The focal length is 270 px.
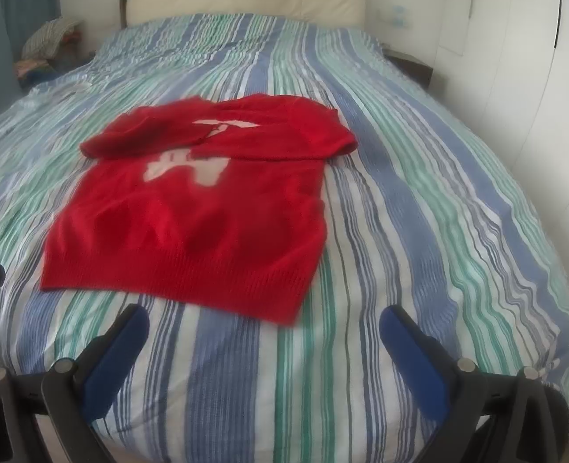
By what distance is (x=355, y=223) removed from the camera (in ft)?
0.977

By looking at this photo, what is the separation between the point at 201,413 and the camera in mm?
157

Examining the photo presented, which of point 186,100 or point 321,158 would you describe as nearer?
point 321,158

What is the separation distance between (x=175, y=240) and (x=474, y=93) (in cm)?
171.3

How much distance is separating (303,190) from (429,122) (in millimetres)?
403

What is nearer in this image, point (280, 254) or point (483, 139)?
point (280, 254)

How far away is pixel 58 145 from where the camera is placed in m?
0.388

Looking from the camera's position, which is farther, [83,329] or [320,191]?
[320,191]

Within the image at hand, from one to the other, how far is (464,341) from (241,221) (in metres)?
0.251

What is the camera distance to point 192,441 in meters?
0.142

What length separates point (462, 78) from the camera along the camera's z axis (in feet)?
3.981

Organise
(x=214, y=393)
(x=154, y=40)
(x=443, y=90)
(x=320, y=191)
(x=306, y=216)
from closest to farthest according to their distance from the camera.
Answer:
(x=214, y=393), (x=306, y=216), (x=320, y=191), (x=154, y=40), (x=443, y=90)

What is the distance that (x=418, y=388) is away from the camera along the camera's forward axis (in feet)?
0.234

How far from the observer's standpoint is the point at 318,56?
956mm

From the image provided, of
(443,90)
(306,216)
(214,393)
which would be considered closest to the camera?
(214,393)

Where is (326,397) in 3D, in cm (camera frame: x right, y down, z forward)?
(3.5, 12.8, 17.9)

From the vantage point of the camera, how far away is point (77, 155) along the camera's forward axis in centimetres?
36.4

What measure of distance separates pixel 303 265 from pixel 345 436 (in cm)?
15.1

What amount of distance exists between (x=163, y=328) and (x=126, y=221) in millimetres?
135

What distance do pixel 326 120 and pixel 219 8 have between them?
1489 millimetres

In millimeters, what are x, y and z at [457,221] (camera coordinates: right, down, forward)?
(236, -13, 315)

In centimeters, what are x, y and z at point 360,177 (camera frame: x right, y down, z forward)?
(10.6, -7.4, 35.9)

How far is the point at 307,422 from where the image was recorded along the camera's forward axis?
16.6 cm
